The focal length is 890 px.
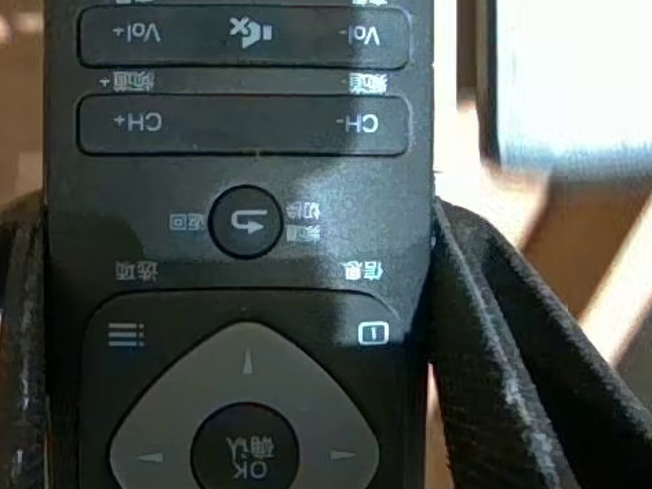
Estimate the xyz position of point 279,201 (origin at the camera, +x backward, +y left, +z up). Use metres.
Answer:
(-0.088, 0.005, 0.004)

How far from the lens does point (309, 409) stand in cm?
8.4

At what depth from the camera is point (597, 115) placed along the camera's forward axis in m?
0.224

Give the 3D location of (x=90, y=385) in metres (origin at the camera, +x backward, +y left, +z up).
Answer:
(-0.083, 0.023, -0.014)

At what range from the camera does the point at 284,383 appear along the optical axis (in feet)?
0.276

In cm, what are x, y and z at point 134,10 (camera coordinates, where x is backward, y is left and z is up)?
(-8.5, 1.9, 2.3)

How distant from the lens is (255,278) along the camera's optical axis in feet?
0.286

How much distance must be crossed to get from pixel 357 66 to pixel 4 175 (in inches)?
11.28

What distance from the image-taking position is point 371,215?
0.089 metres

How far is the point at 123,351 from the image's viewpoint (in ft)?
0.276

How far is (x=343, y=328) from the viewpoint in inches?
3.45

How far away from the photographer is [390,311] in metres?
0.089

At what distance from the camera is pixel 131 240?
0.085m
